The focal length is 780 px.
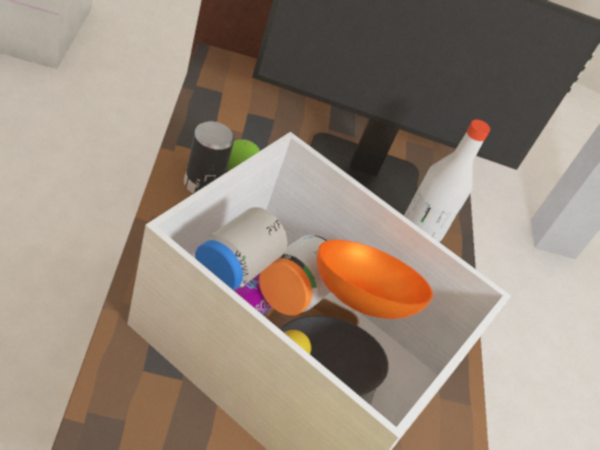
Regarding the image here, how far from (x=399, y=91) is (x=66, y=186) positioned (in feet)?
3.97

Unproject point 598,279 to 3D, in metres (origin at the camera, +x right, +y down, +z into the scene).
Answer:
(0.976, 0.179, 2.536)

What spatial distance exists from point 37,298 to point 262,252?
1.11 metres

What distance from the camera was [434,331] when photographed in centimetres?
117.2

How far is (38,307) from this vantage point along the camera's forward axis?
191.5cm

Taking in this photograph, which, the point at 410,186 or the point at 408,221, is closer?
the point at 408,221

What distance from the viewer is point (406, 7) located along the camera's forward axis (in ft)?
4.00

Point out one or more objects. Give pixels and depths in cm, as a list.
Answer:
- monitor [427,75]: 129.5 cm

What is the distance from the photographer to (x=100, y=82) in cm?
253.3

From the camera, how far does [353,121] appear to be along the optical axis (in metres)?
1.59

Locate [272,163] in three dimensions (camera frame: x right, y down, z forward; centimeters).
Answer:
(-4.2, -9.2, 116.7)

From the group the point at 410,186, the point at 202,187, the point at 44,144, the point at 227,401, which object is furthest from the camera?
the point at 44,144

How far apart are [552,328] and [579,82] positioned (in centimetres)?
144.6

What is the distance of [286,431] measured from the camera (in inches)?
39.52

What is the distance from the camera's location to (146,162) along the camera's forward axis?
234.4 cm

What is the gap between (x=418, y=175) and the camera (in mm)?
1518

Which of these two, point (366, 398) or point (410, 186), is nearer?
point (366, 398)

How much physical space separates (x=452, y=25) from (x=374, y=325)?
49.2cm
